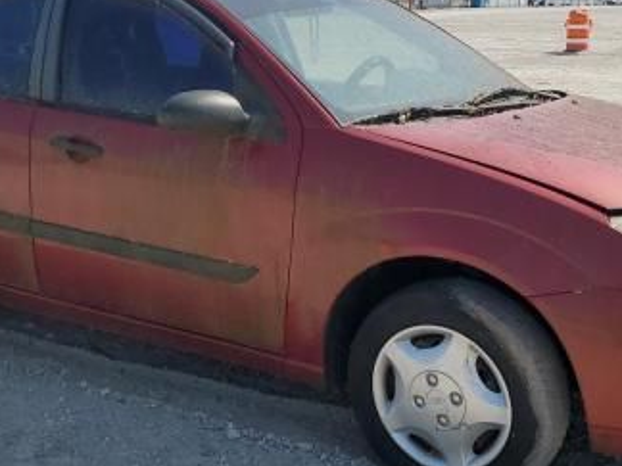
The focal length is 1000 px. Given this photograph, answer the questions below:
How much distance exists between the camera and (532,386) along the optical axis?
2818mm

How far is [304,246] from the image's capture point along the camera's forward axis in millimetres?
3154

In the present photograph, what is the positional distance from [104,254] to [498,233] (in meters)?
1.51

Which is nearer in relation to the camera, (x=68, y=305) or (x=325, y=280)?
(x=325, y=280)

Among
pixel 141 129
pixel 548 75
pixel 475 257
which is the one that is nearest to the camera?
pixel 475 257

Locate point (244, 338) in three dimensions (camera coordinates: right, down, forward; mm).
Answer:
(-223, 355, 3369)

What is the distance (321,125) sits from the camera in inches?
124

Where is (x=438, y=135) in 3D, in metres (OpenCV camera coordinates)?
(0.40, -0.30, 3.14)

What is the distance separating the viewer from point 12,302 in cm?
406

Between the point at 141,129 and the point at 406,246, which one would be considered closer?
the point at 406,246

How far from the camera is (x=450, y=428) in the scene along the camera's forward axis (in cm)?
301

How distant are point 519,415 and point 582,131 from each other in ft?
3.57

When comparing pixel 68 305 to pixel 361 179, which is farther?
pixel 68 305

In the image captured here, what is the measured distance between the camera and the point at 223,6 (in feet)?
11.4

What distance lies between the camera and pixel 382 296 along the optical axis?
3.19 meters

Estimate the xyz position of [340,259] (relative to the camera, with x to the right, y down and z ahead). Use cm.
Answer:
(9, 8, 309)

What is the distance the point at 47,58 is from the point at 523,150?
1.86m

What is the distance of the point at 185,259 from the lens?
3411 mm

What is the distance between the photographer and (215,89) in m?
3.36

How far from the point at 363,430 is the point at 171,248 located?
897mm

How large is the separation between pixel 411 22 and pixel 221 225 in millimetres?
1451

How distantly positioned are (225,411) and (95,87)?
128cm

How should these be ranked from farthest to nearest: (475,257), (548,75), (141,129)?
(548,75) → (141,129) → (475,257)
